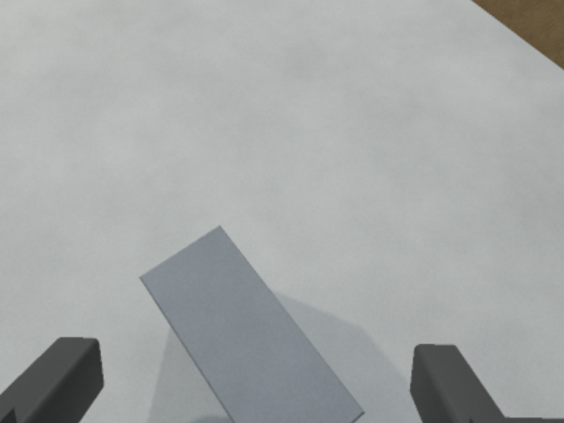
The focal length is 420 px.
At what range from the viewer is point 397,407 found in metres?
0.149

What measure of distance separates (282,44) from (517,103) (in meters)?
0.129

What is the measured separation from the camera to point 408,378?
15.3cm

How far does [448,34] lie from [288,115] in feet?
0.363

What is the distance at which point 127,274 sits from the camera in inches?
6.77

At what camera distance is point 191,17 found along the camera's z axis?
0.808ft

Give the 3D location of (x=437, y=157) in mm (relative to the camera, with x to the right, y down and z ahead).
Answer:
(75, -26, 201)

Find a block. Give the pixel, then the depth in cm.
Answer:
[252, 355], 11.4 cm

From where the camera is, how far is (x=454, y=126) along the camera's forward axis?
0.210 meters

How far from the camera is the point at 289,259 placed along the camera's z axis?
176 millimetres

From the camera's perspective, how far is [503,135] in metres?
0.207

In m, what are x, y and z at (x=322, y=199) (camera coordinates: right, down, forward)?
(0.019, -0.005, 0.189)

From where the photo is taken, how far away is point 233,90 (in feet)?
0.721
